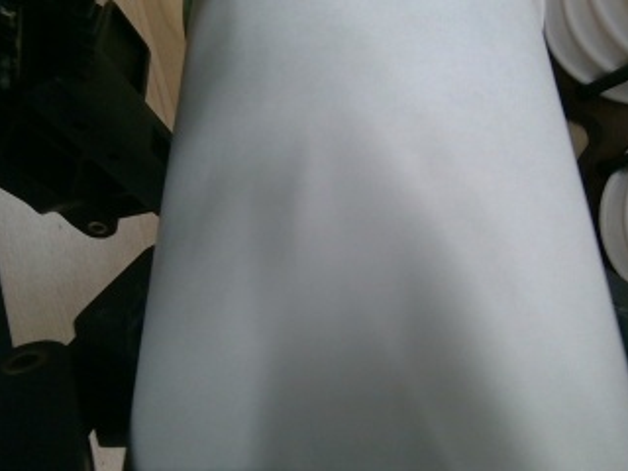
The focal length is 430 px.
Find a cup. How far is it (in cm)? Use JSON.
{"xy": [383, 256], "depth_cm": 5.9}
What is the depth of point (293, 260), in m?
0.060
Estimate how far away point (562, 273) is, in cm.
6.3
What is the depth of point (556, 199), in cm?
6.9
